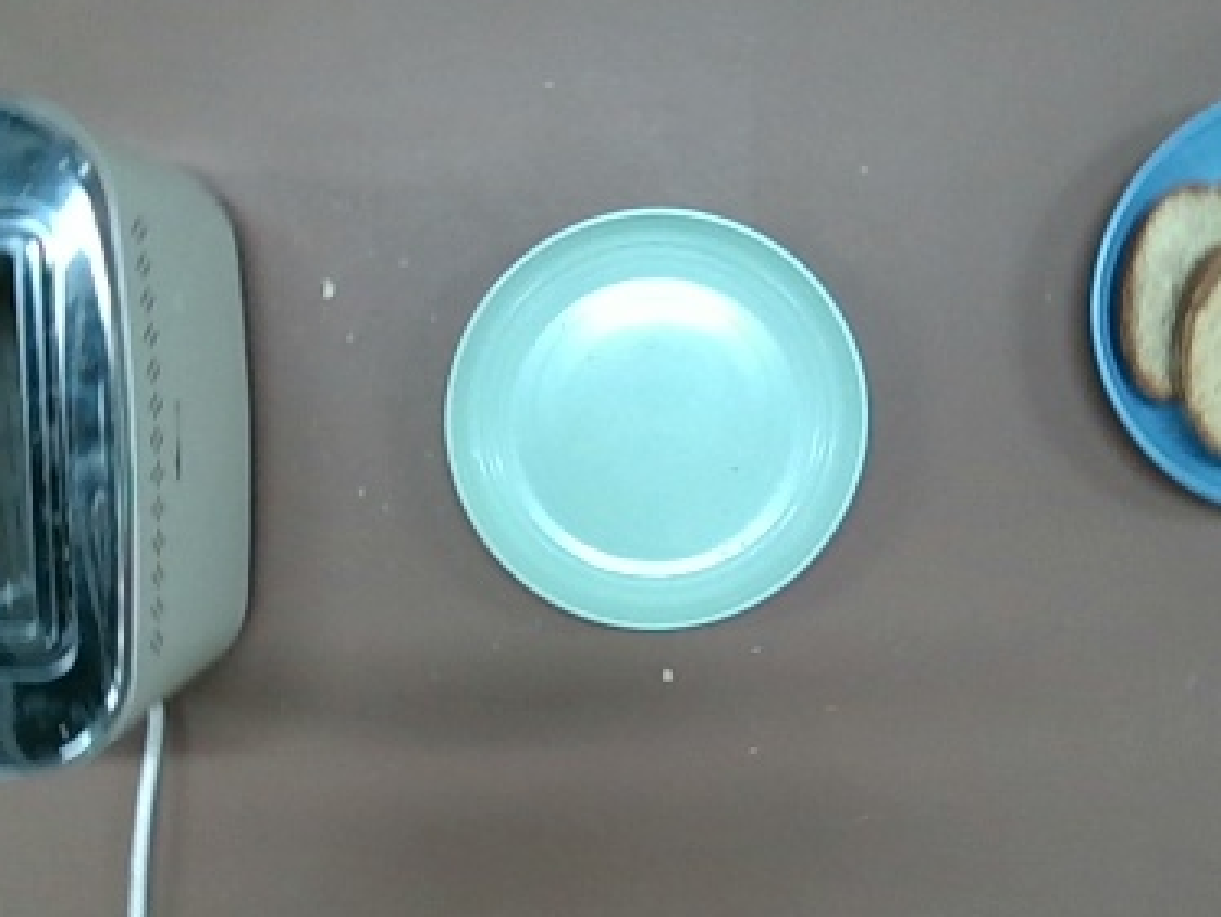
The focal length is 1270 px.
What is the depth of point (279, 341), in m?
0.630
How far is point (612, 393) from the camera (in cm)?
61.7
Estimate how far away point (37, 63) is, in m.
0.619
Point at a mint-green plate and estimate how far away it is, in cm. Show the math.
Pixel: (654, 422)
Endpoints: (445, 419), (866, 419)
Size in pixels = 866 - 445 = 421 px
True size: about 20.0 cm
Depth = focal length * true size / size in pixels = 1270 * 20.0 / 421 = 60.3 cm
